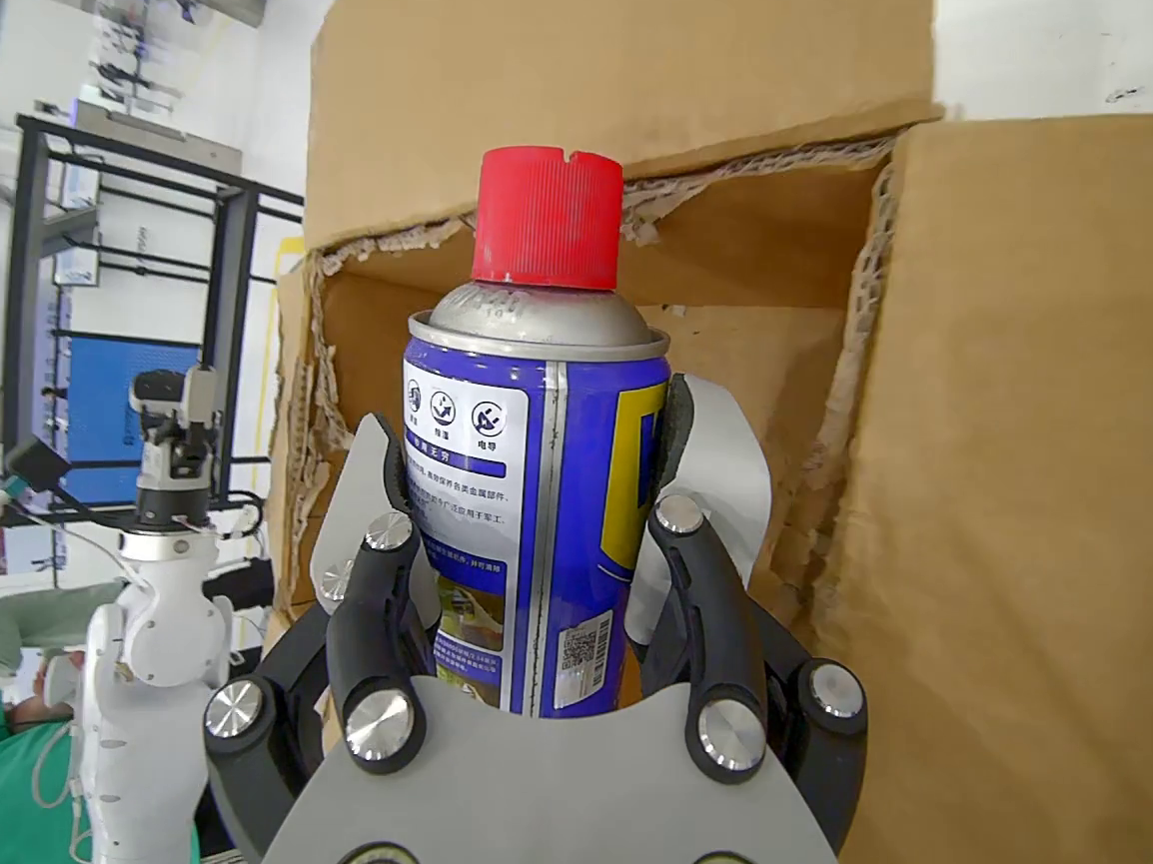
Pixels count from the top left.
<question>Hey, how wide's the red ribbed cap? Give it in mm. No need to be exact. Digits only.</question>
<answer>30</answer>
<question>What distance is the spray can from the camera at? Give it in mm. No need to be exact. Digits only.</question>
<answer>90</answer>
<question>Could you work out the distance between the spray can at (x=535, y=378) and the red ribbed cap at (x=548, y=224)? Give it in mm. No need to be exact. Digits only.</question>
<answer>32</answer>
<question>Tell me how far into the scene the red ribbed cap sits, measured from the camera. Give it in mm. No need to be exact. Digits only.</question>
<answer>96</answer>
